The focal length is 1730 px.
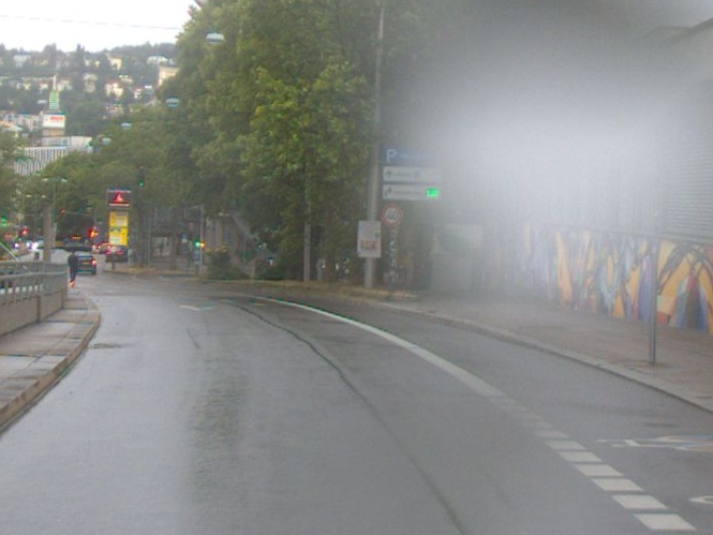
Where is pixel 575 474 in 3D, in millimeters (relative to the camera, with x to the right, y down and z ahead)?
(1425, 1282, 11301)

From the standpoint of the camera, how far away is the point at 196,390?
1788 cm

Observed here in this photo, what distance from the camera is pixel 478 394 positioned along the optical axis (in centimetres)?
1766

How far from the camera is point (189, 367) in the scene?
71.2ft

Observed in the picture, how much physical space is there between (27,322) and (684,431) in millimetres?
16022

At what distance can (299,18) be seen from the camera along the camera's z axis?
61.9m

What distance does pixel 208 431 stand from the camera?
13841 mm

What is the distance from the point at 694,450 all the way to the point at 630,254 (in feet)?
79.6

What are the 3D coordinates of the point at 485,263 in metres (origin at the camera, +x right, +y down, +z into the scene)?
(5.59, -0.19, 75.29)

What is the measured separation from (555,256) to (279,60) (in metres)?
14.5

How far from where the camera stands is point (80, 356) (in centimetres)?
2294

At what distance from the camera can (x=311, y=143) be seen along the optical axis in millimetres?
56430

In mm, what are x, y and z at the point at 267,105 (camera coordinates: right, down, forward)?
(-2896, -5050, 56530)

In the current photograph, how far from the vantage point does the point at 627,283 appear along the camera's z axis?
36.8 meters

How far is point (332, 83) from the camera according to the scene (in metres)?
56.0
